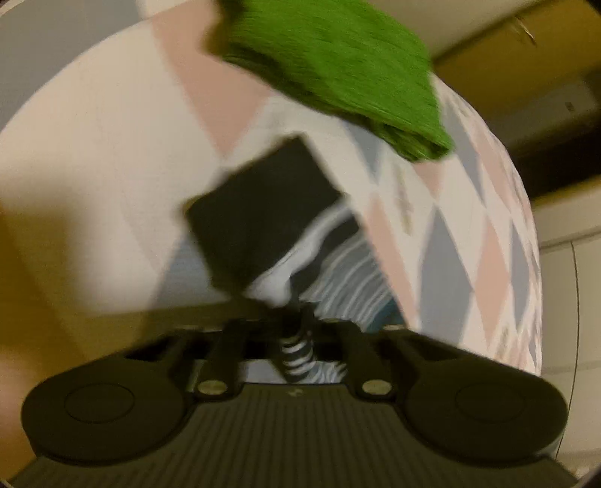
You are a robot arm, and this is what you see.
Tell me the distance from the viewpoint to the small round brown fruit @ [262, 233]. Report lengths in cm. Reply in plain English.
The camera can't see the small round brown fruit from here.
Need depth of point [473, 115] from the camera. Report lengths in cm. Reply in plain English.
I'd estimate 53.3cm.
